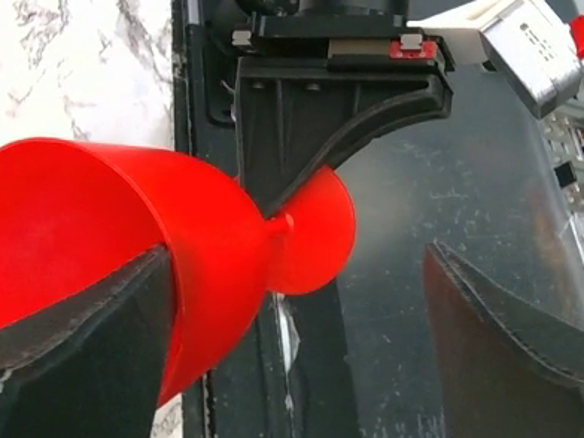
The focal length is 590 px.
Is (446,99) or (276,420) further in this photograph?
(276,420)

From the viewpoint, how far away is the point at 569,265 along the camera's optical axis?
0.710 m

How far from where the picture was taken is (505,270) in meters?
0.648

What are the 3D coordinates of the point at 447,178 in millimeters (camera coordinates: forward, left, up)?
(656, -178, 47)

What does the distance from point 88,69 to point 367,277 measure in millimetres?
305

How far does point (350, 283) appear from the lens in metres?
0.535

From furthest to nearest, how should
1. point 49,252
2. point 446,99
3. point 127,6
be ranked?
point 127,6
point 446,99
point 49,252

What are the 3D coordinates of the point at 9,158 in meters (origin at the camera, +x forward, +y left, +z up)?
(0.163, 0.077, 0.017)

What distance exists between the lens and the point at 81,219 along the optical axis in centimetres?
18.9

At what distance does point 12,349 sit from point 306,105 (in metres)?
0.218

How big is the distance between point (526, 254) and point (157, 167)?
602mm

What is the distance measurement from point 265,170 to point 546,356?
0.229 metres

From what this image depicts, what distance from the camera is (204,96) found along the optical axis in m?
0.530

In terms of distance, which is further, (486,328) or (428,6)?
(428,6)

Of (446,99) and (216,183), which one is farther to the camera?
(446,99)

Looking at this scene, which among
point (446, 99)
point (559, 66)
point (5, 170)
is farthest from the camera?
point (446, 99)

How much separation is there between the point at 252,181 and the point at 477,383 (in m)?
0.213

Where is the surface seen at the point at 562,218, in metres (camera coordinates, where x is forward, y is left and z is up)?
(0.739, -0.352, 0.001)

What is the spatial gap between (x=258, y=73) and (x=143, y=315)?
0.611ft

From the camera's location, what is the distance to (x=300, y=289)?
308mm

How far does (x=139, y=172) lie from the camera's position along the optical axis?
158mm

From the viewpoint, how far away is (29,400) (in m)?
0.077

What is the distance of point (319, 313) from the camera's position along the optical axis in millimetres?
508
